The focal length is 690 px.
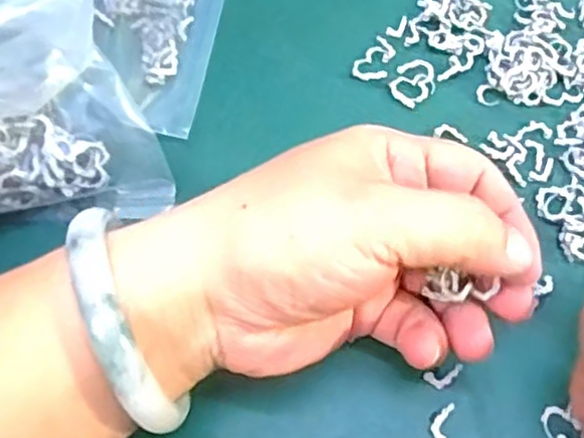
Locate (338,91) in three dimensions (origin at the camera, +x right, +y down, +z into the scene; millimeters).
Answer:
(20, -56, 295)

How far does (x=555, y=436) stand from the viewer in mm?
233

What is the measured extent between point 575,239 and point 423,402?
3.37 inches

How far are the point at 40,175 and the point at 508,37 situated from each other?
0.205m

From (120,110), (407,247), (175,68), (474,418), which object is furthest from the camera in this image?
(175,68)

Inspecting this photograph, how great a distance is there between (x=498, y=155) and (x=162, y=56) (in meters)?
0.151

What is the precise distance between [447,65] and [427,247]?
139mm

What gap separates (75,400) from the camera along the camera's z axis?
19.2 centimetres

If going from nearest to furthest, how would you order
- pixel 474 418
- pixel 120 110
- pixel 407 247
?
pixel 407 247 < pixel 474 418 < pixel 120 110

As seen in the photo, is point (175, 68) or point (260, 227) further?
point (175, 68)

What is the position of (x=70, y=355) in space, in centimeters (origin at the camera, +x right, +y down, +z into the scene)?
(-5.7, 3.5, 19.0)

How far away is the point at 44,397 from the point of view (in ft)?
0.626

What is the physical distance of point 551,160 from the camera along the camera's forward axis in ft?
0.898

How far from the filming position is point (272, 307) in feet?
0.614

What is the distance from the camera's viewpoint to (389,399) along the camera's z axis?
0.243 meters

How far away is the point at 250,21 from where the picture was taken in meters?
0.312

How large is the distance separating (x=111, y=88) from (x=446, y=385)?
0.543 feet

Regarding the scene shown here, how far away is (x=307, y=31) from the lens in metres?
0.308

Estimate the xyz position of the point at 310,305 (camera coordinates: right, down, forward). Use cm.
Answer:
(0.5, 2.3, 18.4)

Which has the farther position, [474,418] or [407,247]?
[474,418]

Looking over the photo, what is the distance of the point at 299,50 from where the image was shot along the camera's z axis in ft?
0.999

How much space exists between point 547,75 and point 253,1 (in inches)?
5.46

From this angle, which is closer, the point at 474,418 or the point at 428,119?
the point at 474,418
